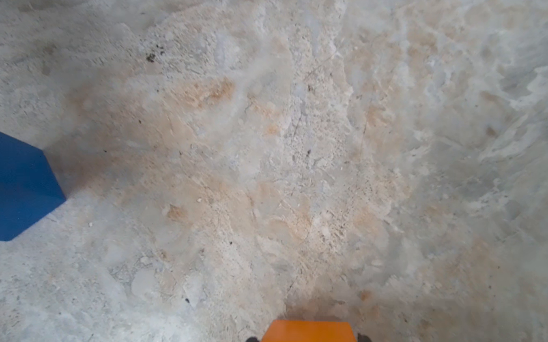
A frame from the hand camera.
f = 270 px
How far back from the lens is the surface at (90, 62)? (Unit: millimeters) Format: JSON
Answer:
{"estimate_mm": 170}
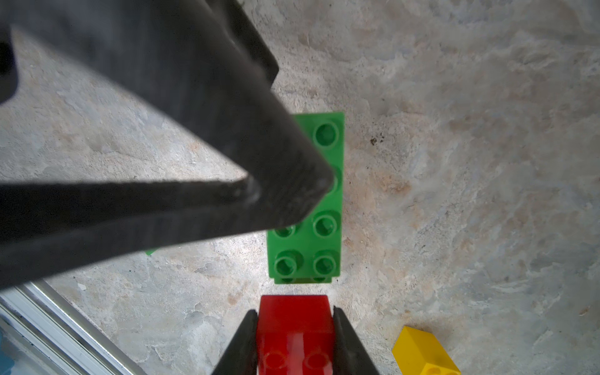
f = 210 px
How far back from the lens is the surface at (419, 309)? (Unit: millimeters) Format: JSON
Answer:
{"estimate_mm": 208}
